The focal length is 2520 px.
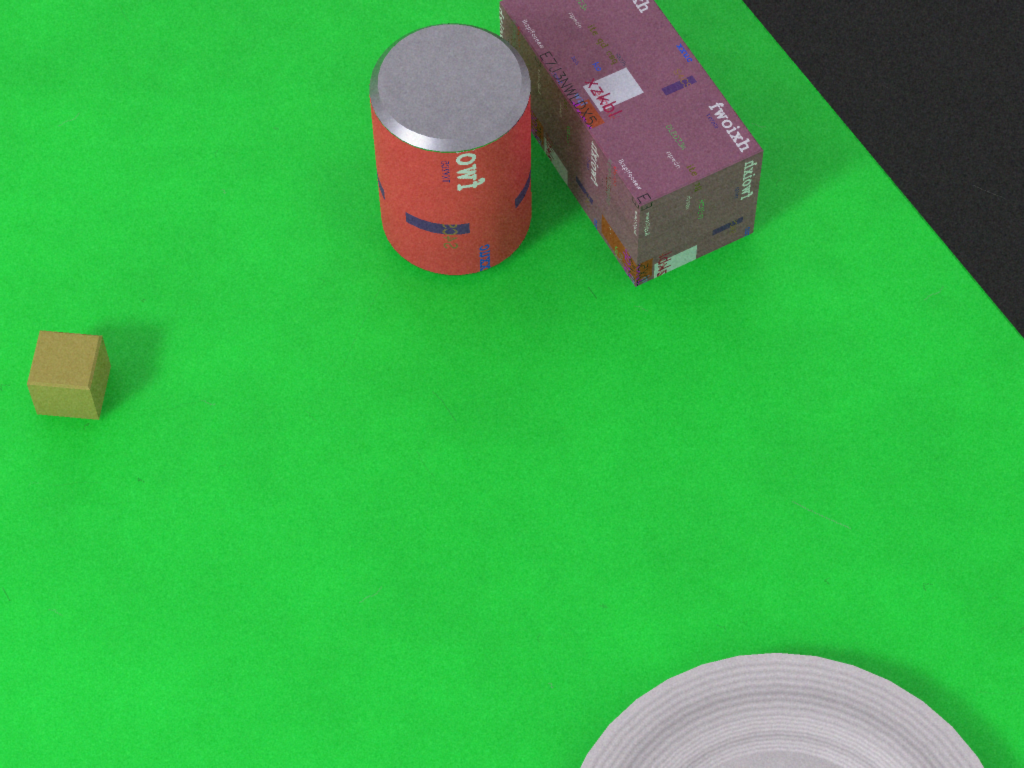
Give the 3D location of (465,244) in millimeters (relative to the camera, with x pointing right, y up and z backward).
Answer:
(-22, 67, -1203)

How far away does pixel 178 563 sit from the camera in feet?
3.78

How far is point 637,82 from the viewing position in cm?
120.3

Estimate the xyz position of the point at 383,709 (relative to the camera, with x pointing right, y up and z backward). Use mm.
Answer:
(-57, -144, -1114)

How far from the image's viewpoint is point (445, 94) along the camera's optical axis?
115.0cm

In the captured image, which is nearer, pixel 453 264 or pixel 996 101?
pixel 453 264

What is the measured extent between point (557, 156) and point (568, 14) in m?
0.07

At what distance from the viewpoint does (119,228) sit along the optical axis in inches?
49.11

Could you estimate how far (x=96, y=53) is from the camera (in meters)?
1.30

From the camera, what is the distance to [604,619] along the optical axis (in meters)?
1.14

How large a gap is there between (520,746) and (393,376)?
199mm

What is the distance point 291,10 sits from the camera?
1.32 m

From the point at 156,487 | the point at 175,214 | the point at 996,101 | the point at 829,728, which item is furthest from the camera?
the point at 996,101

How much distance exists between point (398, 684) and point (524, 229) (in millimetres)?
242

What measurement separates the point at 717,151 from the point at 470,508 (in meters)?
0.20

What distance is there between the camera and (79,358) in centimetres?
117.4

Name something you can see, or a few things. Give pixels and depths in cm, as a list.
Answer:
- block (69, 374): 116.9 cm

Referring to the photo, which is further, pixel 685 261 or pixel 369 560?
pixel 685 261
